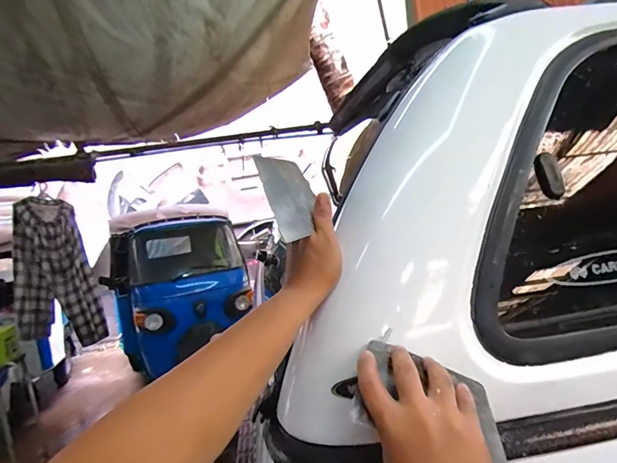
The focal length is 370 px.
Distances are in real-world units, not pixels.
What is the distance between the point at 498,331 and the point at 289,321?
0.755 feet

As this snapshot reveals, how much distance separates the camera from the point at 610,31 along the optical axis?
0.539 m

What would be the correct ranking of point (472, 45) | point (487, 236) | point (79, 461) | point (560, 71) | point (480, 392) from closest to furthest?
point (79, 461) < point (480, 392) < point (487, 236) < point (560, 71) < point (472, 45)

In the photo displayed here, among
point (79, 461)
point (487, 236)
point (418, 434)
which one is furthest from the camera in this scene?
point (487, 236)

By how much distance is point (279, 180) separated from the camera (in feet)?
1.376

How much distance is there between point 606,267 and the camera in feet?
1.524

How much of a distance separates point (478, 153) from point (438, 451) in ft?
1.669

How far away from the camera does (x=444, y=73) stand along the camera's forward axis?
581 mm

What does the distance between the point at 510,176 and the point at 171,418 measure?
45.7cm

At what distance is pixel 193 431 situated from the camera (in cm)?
29.6

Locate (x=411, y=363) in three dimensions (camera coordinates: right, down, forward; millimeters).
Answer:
(96, 123, 347)

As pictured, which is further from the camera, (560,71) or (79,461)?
(560,71)

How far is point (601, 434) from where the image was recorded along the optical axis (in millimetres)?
408

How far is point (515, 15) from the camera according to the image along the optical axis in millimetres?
587

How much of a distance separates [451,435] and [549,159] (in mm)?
375

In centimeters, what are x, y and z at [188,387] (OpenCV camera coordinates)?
(-10.1, 13.2, 31.4)

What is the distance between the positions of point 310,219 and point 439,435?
25.3 centimetres

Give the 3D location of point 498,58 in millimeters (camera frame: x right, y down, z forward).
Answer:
(312, -285, 613)

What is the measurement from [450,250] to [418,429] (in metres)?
0.358

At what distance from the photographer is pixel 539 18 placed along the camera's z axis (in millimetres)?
587

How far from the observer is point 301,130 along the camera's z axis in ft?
8.803

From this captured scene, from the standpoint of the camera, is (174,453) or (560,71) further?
(560,71)
